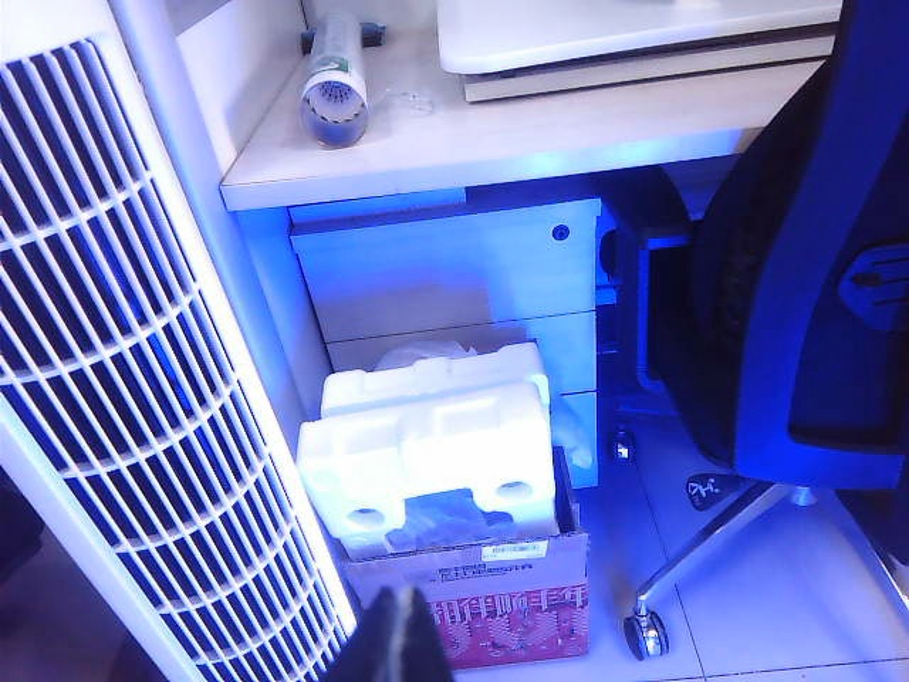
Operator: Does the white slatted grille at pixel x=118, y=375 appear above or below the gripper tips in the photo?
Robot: In the photo, the white slatted grille at pixel x=118, y=375 is above the gripper tips.
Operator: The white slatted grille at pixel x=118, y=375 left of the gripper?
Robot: yes
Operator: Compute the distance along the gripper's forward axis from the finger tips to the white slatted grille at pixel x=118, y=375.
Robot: About 8.9 inches, forward only.
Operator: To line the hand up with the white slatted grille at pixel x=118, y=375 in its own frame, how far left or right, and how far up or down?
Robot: Move the gripper 7.0 inches to the left and 4.1 inches down.
